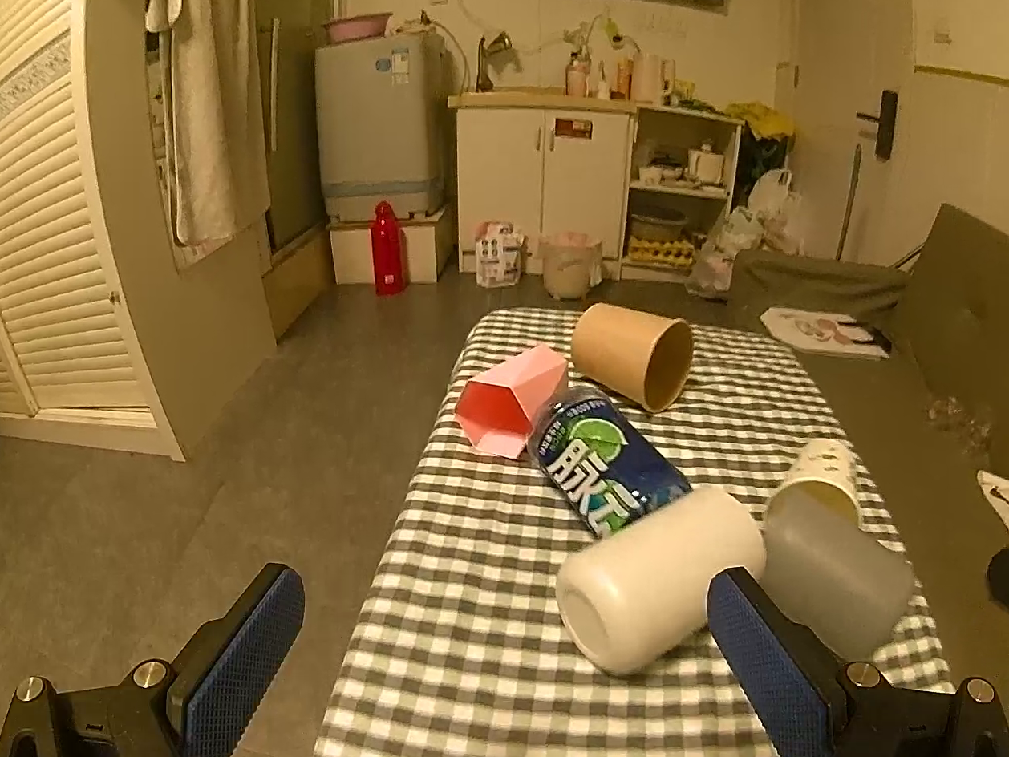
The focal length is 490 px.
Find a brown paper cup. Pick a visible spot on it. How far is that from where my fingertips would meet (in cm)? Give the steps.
Where the fingertips would meet: pixel (503, 558), depth ~ 13.1 cm
Brown paper cup: pixel (635, 353), depth ~ 39.5 cm
Forward = object depth - fingertip depth = 39.5 - 13.1 = 26.4 cm
Right of the fingertips ~ 10.9 cm
Down from the fingertips ~ -9.8 cm
Straight-line distance = sqrt(forward**2 + right**2 + down**2) = sqrt(26.4**2 + 10.9**2 + (-9.8)**2) = 30.2 cm
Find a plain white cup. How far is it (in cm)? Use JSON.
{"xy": [631, 595], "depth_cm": 21.4}
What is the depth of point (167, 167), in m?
0.867
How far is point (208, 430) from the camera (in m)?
1.216
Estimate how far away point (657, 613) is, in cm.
21.4
